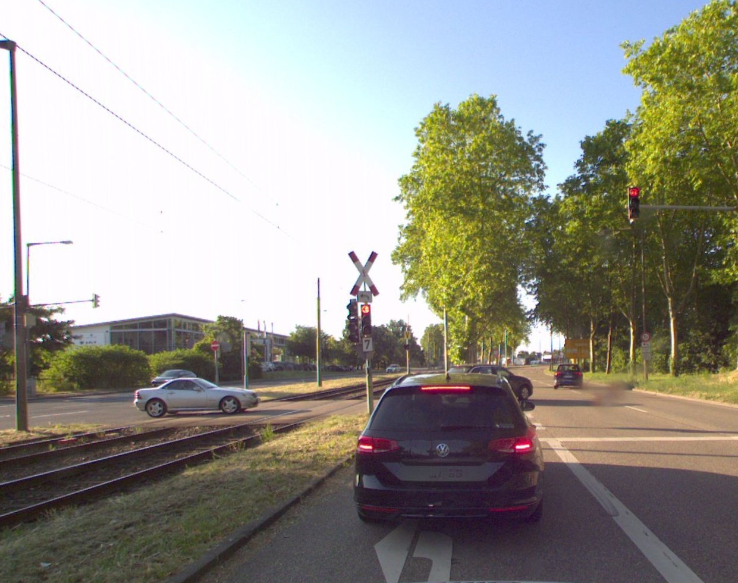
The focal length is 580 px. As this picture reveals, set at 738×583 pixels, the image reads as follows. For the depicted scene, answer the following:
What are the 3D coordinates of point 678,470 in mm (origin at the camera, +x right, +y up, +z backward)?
(4342, -2449, -7236)

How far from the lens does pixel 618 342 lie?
71.1m

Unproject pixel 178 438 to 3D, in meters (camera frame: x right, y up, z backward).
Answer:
(-4.53, -3.62, -14.85)

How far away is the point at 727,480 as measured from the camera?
6.53 metres

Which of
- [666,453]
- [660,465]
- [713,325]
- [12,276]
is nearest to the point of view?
[660,465]

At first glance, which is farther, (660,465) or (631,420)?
(631,420)

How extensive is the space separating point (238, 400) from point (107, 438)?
5.58 meters

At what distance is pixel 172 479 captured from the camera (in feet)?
26.0

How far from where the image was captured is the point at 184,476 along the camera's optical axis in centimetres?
813

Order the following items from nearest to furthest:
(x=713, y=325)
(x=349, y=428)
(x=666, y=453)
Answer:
(x=666, y=453)
(x=349, y=428)
(x=713, y=325)

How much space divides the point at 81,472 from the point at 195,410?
10.8 metres

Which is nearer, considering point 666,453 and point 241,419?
point 666,453

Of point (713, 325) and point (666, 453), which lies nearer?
point (666, 453)

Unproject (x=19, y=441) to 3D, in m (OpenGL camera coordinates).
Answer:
(-7.85, -3.49, -14.56)

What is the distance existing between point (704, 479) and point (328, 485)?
192 inches

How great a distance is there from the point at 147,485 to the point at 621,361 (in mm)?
71065

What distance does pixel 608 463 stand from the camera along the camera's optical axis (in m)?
8.03

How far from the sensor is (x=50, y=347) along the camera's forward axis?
44481 mm

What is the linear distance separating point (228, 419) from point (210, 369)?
52.8m

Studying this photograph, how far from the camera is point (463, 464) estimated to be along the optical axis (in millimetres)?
4630

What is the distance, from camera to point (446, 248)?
43.5m

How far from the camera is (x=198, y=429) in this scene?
1575 cm

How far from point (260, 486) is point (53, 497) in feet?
10.4
